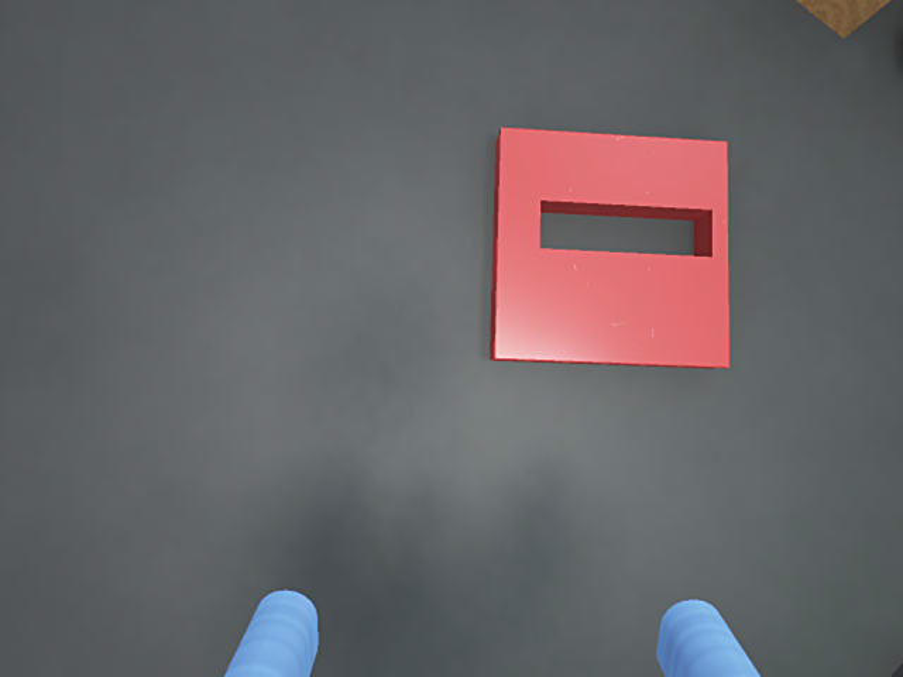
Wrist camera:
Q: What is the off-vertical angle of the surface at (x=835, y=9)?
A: approximately 0 deg
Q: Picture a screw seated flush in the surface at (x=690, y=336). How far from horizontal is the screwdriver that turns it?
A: approximately 90 deg
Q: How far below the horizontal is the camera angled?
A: approximately 84 deg
